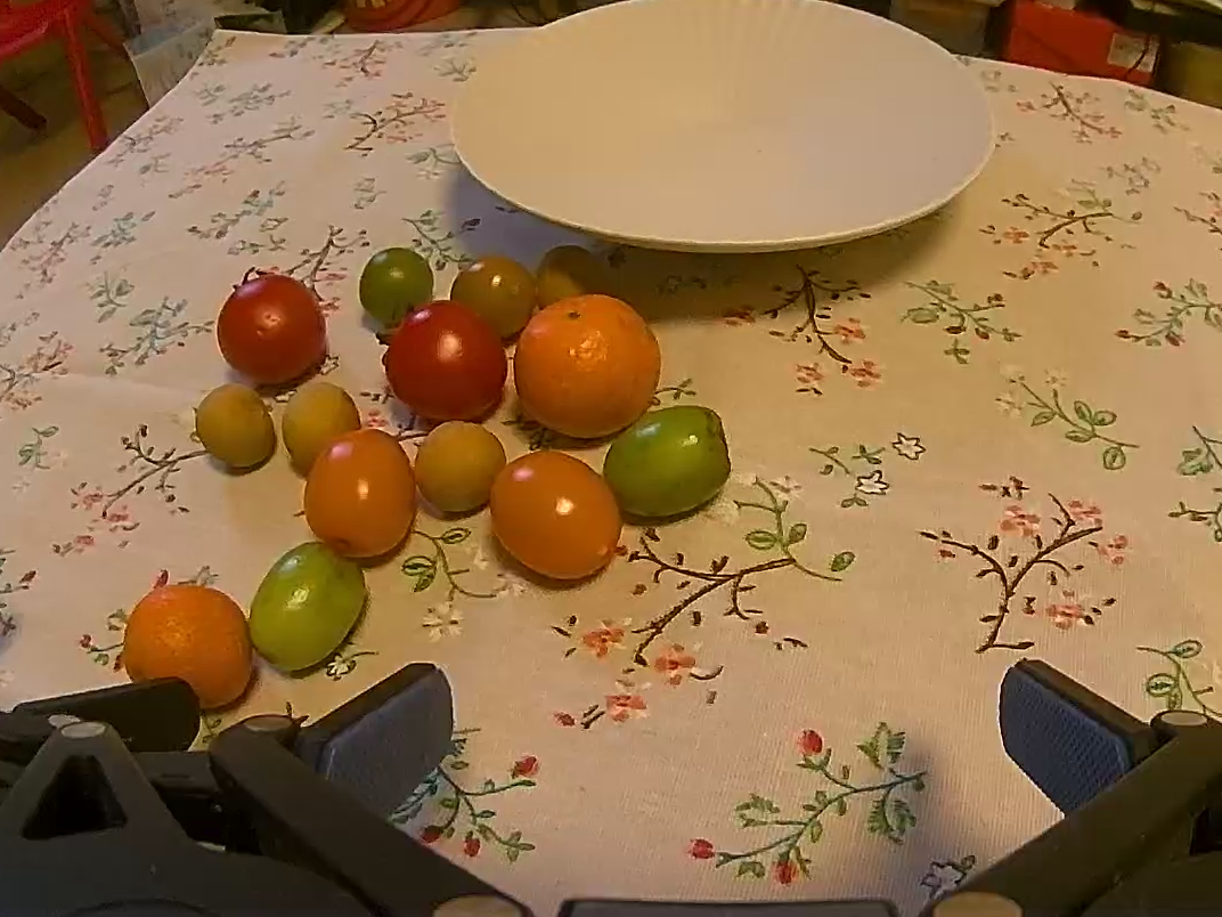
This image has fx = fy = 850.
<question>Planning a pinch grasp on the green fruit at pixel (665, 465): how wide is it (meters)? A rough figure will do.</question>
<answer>0.03m</answer>
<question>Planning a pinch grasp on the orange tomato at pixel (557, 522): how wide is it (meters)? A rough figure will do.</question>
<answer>0.04m</answer>
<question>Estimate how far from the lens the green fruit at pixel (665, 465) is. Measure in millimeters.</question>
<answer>211mm</answer>
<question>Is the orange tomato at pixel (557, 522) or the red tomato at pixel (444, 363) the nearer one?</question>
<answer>The orange tomato</answer>
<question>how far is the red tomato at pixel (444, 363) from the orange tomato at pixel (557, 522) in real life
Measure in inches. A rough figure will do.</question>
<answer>3in</answer>
